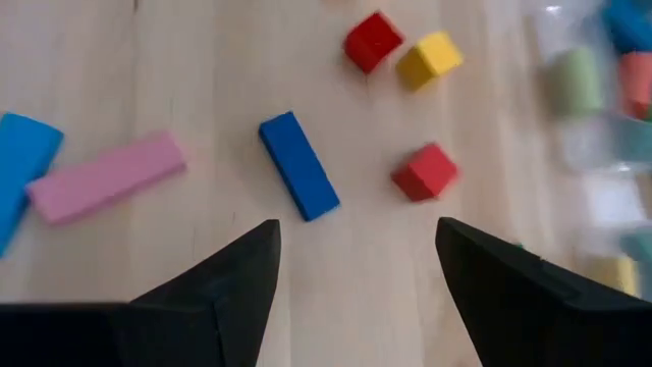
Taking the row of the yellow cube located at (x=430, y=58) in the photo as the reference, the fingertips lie below it.
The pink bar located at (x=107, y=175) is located 153 mm from the end effector's fingertips.
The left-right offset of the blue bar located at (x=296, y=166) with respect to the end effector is 29 mm left.
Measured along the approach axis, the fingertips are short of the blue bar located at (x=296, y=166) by 112 mm.
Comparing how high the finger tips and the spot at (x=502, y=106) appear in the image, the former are lower.
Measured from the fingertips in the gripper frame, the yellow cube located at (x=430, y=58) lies 68 mm right, 56 mm up and 166 mm forward.
